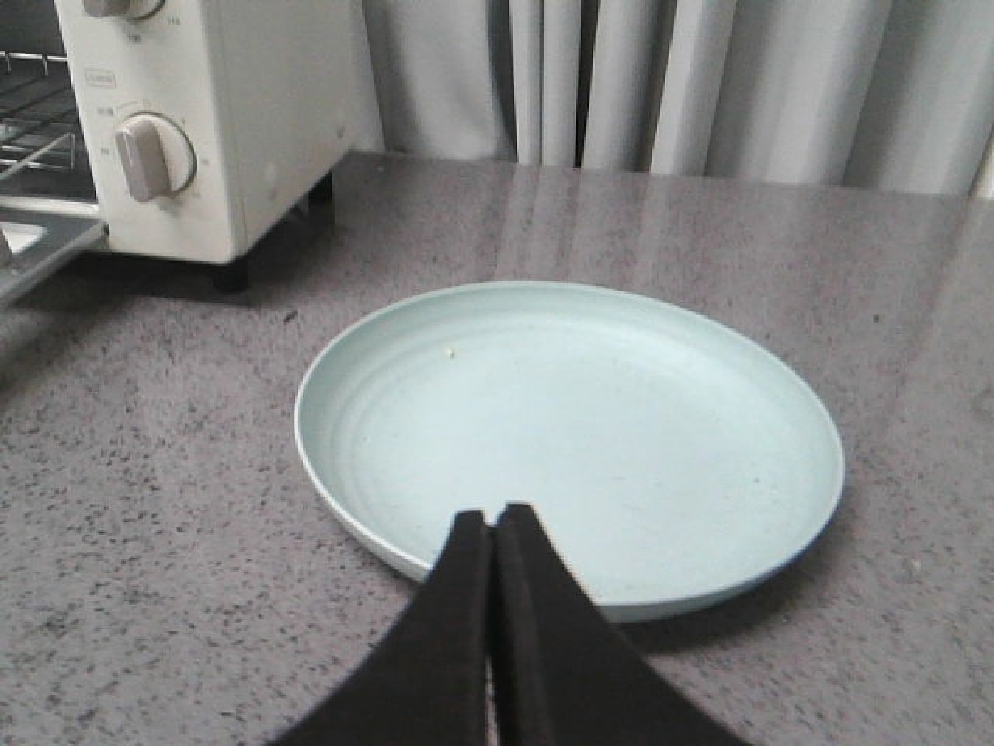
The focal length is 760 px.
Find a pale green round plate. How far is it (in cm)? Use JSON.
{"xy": [674, 457], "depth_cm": 29.8}
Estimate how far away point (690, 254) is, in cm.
49.0
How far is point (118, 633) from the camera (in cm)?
22.0
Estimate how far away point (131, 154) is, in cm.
32.9
